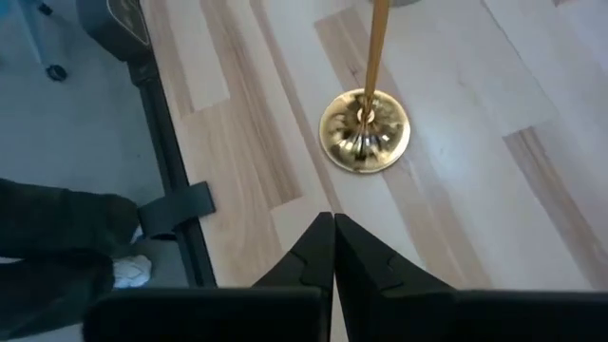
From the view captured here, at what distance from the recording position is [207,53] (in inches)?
10.71

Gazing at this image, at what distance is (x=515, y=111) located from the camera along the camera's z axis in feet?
0.731

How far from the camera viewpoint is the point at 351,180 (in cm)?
22.9

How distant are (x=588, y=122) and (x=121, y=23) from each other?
0.349 m

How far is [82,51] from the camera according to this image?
4.189 feet

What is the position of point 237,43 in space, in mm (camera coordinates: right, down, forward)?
(-59, -113, 270)

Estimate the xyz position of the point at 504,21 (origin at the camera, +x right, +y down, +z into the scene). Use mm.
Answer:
(156, -118, 240)

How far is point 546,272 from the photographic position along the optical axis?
198mm

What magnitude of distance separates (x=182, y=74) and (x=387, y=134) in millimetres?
182

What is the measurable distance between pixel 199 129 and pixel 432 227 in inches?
7.66

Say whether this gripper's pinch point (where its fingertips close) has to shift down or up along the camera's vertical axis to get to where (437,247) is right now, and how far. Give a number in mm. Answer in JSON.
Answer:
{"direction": "down", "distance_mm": 32}

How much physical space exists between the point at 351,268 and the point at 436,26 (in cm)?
23.9

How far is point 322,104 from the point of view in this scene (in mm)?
246

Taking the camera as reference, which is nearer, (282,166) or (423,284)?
(423,284)

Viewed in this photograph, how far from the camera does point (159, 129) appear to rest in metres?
0.262

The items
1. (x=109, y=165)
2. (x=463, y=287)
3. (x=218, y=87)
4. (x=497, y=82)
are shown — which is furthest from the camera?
(x=109, y=165)

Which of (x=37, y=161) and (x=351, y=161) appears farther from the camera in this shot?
(x=37, y=161)

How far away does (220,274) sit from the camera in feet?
0.747

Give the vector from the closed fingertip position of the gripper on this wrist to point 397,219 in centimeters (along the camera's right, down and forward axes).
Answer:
(5.5, 1.5, 10.9)

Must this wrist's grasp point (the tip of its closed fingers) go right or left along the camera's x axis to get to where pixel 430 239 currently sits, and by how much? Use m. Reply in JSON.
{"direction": "right", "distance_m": 0.076}

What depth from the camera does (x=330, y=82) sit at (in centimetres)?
24.9

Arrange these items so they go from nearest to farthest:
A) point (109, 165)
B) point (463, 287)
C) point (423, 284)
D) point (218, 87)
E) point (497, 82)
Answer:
point (423, 284), point (463, 287), point (497, 82), point (218, 87), point (109, 165)

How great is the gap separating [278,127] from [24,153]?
4.760ft

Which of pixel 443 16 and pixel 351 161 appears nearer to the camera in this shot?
pixel 351 161

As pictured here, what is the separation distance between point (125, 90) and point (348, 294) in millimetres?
1354

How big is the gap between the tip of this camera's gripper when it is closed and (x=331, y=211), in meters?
0.118

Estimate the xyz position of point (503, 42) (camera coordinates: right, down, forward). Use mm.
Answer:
(152, -100, 236)
